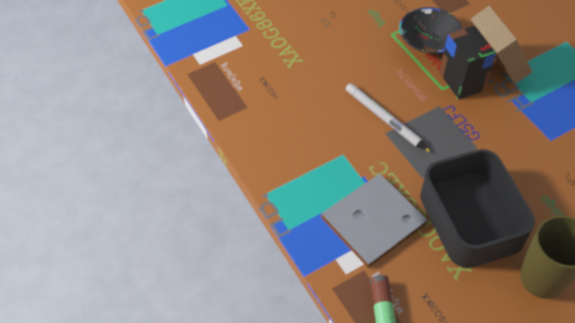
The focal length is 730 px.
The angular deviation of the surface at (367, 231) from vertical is 90 degrees.
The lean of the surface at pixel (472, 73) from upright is 0 degrees.
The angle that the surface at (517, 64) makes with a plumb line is 0 degrees.
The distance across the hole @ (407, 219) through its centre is 13 mm.
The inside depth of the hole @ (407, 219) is 6 mm.
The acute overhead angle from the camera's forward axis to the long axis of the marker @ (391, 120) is 40 degrees.
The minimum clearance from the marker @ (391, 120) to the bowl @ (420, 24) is 95 mm.
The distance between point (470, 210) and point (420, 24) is 304 mm.
